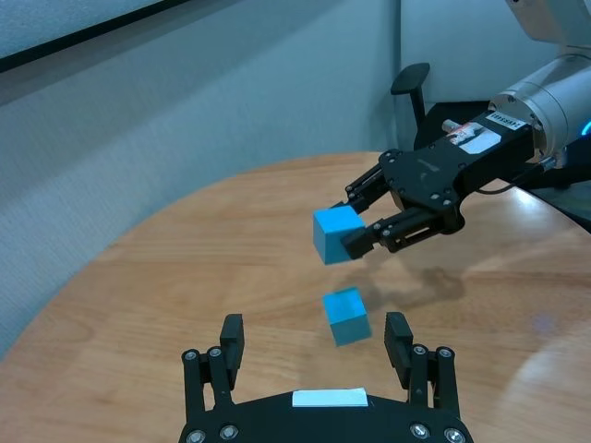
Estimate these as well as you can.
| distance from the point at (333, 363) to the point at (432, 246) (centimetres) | 15.0 |
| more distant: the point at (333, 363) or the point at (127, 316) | point at (127, 316) |
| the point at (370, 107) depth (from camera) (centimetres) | 118.2 |
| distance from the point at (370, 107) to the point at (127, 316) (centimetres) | 102.6 |
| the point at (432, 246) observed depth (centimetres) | 34.9 |
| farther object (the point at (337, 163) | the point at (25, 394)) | point at (337, 163) |
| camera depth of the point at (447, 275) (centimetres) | 31.9 |
